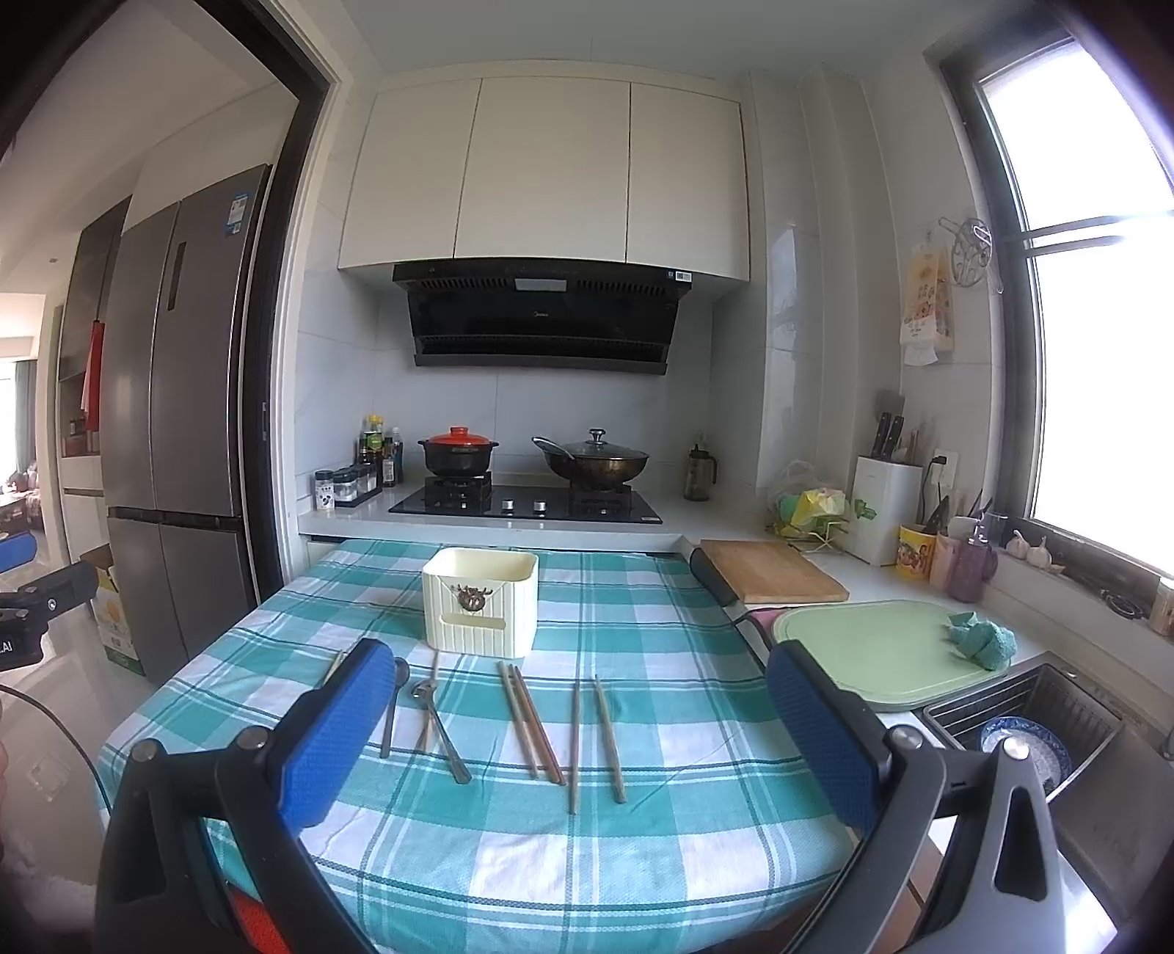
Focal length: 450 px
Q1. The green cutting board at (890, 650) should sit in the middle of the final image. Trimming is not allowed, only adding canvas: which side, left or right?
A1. right

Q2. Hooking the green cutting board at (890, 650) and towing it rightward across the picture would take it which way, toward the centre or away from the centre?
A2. away from the centre

